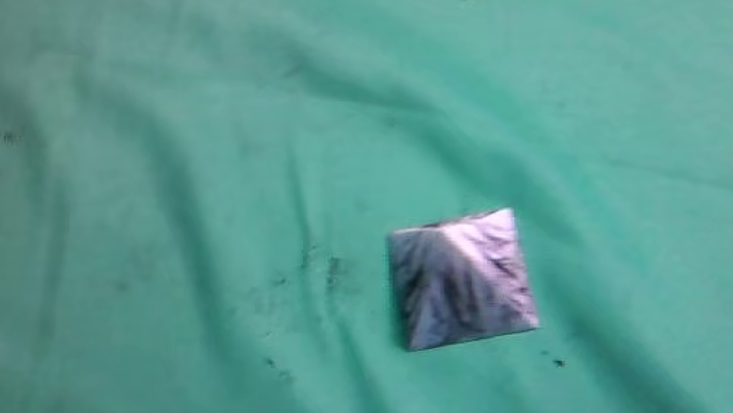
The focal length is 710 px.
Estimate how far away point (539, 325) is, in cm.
32.3
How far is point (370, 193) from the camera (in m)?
0.354
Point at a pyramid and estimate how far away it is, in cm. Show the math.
Position in the image: (458, 270)
Edges: (396, 294), (525, 267)
Span in pixels = sqrt((525 - 396)^2 + (294 - 267)^2) = 132 px
Physical span: about 6.1 cm
Distance = focal length * physical span / span in pixels = 710 * 6.1 / 132 = 32.8 cm
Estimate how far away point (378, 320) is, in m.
0.331
